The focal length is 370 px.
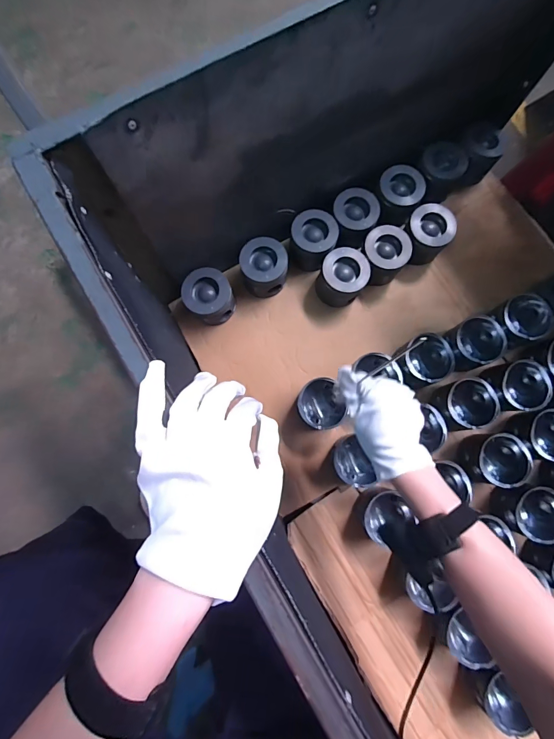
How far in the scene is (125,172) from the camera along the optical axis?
1.303 ft

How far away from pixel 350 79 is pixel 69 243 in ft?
1.259

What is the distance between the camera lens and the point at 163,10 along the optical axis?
1.154 meters

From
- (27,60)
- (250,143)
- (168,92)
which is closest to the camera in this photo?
(168,92)

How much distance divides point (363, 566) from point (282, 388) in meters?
0.335

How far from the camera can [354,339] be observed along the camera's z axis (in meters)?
0.694

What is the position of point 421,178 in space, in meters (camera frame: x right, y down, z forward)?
(0.261, -0.345, 0.664)

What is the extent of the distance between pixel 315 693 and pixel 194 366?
19.90 inches

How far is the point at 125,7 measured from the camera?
1140 mm

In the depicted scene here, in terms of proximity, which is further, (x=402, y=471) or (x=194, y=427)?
(x=402, y=471)

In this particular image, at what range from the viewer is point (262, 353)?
68.8 centimetres

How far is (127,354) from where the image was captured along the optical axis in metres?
0.300

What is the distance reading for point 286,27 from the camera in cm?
35.1

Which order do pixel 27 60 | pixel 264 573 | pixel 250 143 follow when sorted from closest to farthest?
1. pixel 264 573
2. pixel 250 143
3. pixel 27 60

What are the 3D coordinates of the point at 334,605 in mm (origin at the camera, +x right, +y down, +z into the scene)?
(95, 388, 607)

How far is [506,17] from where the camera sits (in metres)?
0.492

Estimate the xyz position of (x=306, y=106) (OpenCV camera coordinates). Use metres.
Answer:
(0.036, -0.320, 0.447)

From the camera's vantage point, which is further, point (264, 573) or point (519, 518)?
point (519, 518)

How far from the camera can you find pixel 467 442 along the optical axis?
66.1 cm

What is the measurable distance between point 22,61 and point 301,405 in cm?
129.7

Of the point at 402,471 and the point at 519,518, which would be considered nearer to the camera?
the point at 402,471

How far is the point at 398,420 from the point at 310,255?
38.5cm

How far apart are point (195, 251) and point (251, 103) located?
0.809 ft
